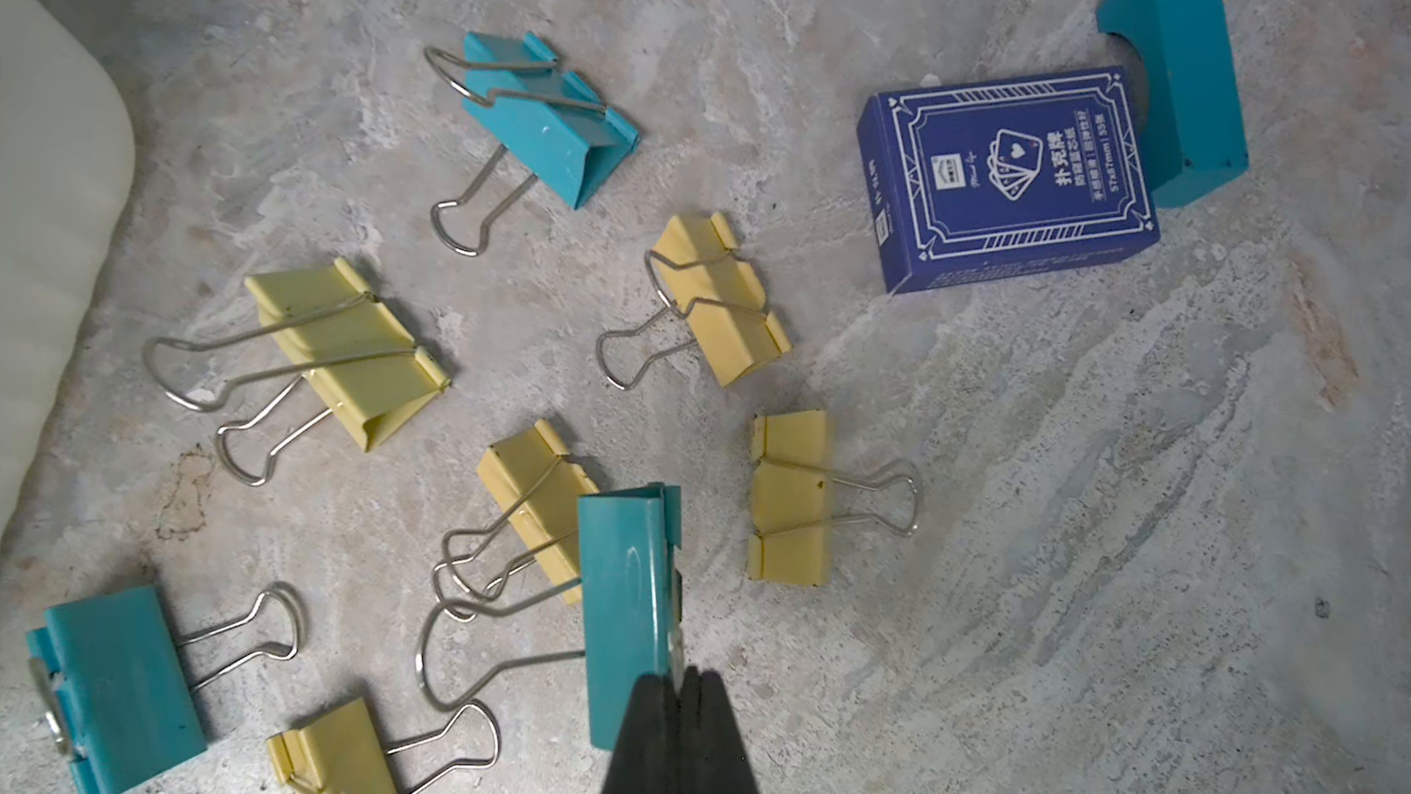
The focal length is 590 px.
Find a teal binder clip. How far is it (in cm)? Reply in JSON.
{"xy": [105, 665], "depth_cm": 16.3}
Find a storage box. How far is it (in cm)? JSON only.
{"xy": [1001, 166], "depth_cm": 19.4}
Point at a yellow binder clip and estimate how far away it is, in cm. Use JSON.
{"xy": [791, 491], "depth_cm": 18.8}
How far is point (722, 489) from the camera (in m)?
0.20
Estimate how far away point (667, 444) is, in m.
0.20
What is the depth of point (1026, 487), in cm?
20.9
